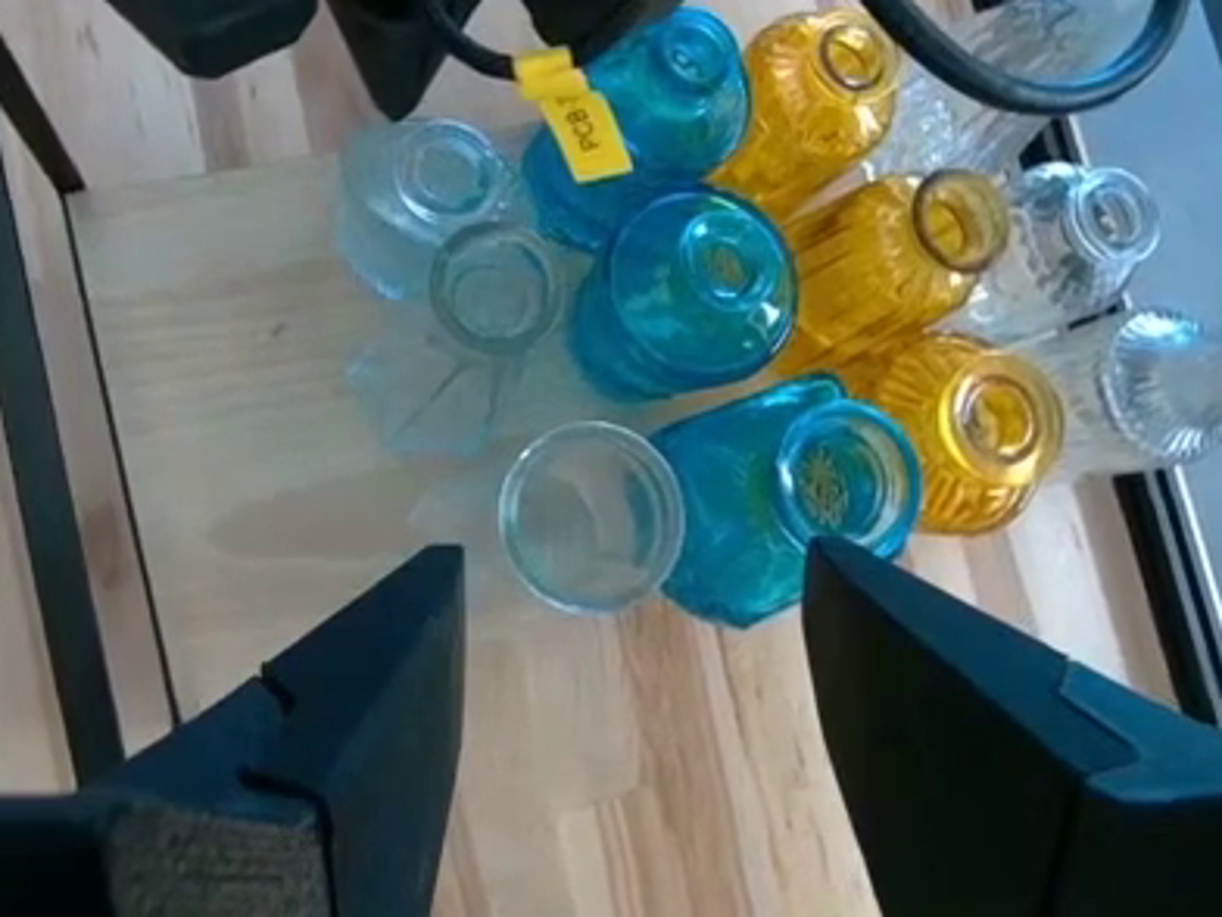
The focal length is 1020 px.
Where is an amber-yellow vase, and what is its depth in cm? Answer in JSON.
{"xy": [964, 394], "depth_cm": 33.2}
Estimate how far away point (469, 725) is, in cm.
41.5
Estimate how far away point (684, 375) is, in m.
0.331
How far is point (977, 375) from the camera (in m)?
0.335
